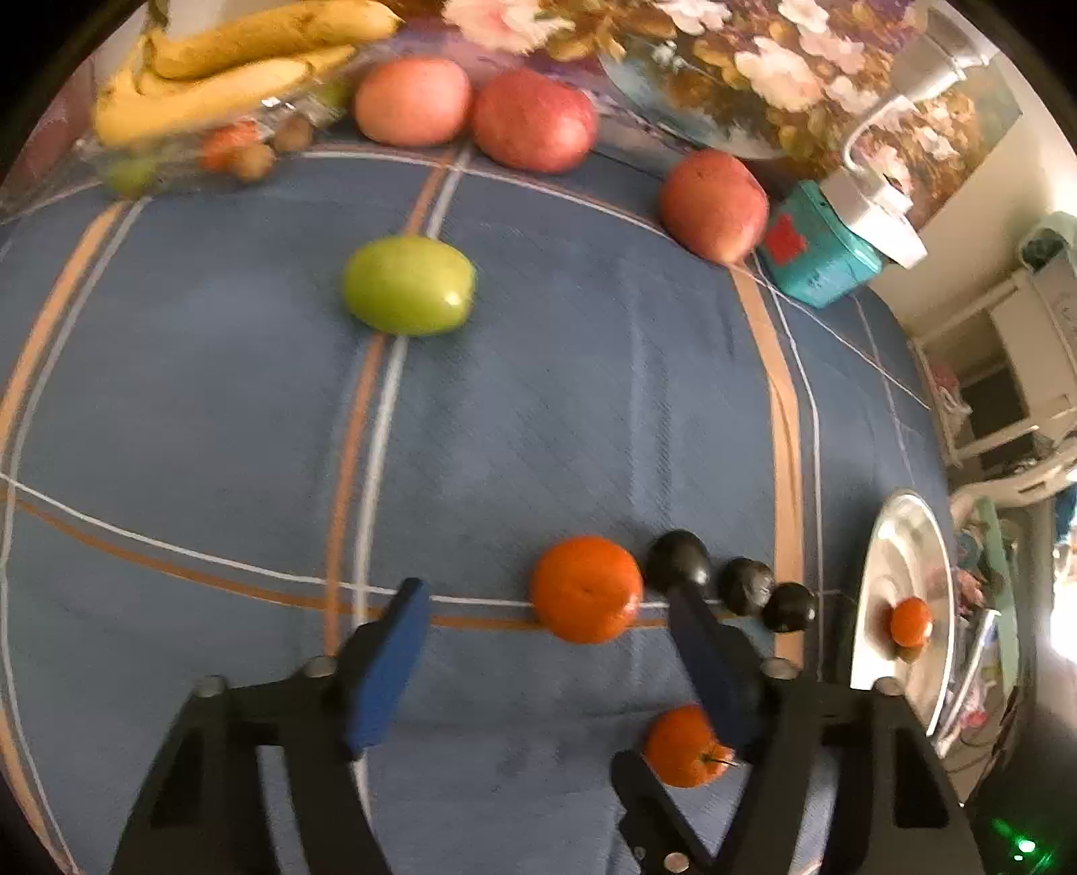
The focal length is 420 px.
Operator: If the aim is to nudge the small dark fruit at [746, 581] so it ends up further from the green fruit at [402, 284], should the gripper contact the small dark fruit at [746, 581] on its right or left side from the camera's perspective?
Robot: left
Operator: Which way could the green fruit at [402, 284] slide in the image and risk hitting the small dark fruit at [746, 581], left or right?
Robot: right
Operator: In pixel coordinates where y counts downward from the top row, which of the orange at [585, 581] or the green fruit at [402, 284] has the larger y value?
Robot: the orange
